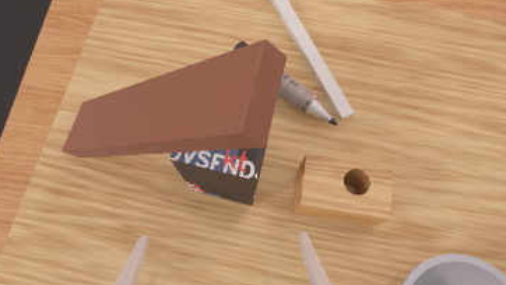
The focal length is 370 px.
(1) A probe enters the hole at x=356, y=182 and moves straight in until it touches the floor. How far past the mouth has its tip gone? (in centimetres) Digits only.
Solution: 4
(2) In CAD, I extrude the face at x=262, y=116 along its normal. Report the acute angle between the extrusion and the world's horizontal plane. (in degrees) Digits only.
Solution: 45
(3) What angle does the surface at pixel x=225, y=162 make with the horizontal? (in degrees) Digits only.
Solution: 0
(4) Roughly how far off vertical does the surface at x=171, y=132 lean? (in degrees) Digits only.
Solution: 45
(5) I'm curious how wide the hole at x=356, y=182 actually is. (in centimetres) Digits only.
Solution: 2
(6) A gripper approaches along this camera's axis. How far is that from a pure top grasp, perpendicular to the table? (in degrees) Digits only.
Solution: 18
